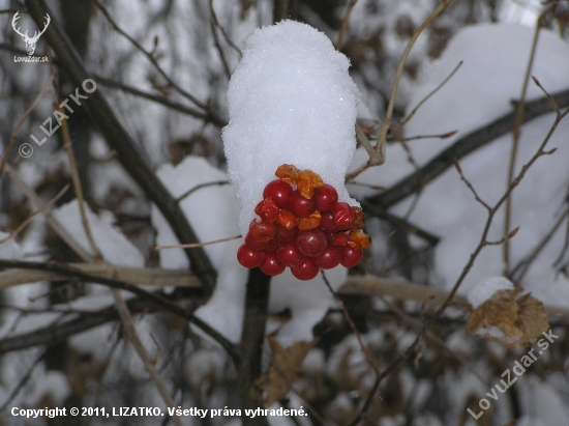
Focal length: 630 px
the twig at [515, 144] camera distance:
301 millimetres
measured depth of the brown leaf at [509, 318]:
269 millimetres
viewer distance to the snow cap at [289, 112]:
207 millimetres
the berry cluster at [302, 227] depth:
196 millimetres
